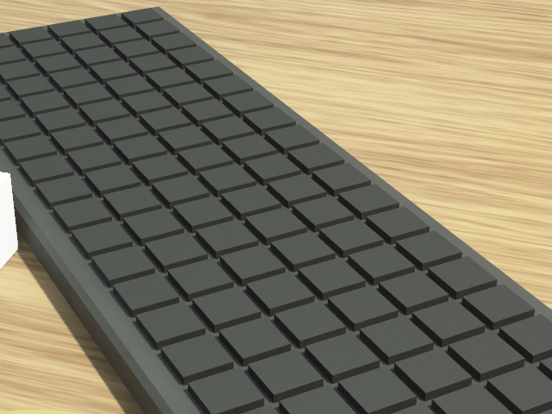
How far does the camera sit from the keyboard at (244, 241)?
409 mm

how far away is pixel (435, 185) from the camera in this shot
481 mm

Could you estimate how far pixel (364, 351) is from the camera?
355 mm

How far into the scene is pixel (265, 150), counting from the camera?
468 mm

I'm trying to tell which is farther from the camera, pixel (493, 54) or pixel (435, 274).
Pixel (493, 54)

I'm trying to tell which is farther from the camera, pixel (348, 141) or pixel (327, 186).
Pixel (348, 141)

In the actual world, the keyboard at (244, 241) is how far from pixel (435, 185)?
106 mm

